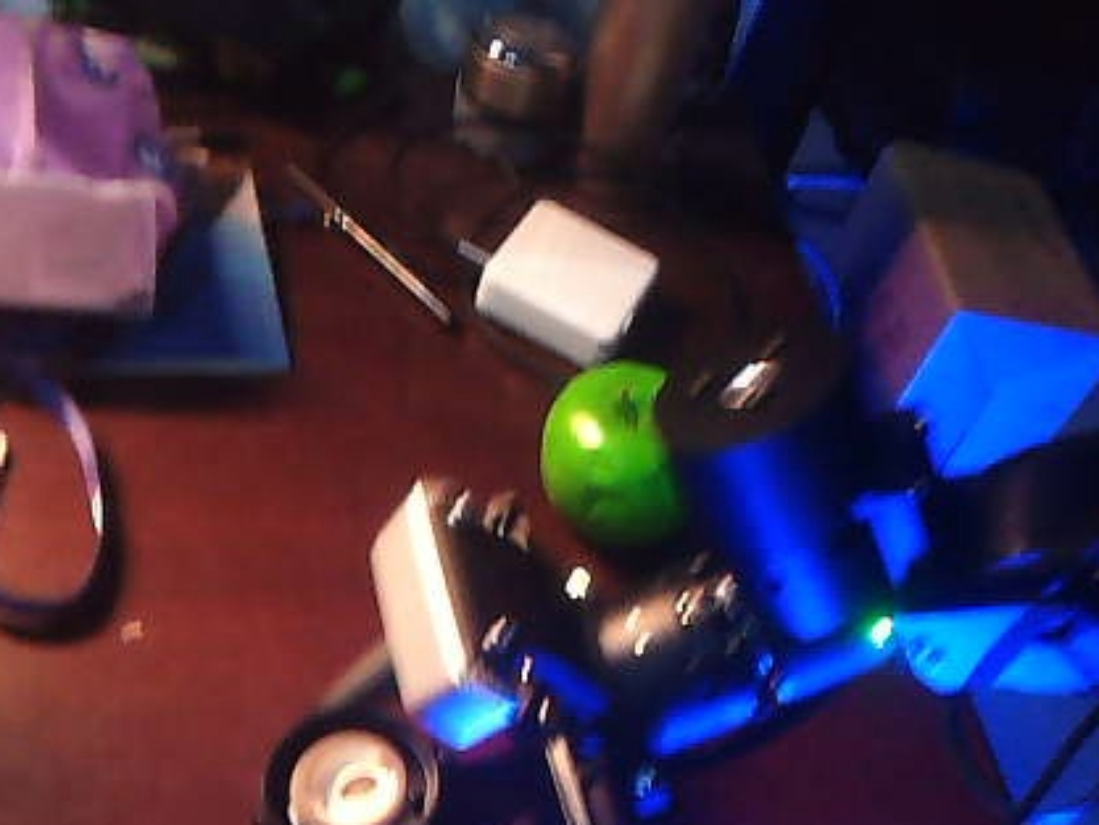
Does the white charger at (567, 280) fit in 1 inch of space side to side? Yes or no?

no

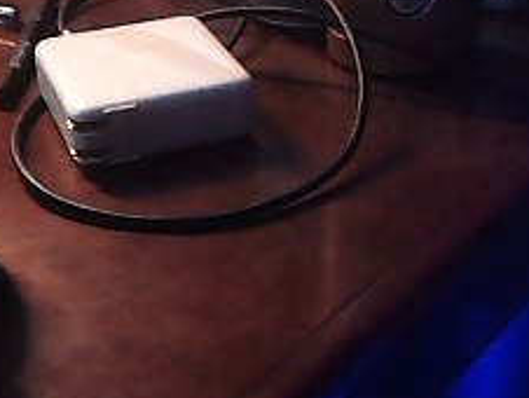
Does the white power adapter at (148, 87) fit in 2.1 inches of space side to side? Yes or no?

no

